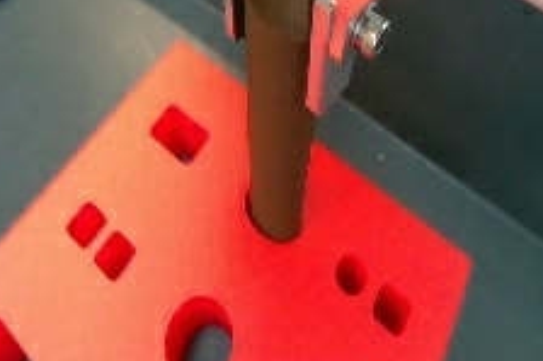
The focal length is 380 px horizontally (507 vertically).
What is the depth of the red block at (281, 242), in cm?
22.4
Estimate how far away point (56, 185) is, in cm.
23.5
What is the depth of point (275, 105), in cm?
15.4
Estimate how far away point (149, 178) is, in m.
0.239
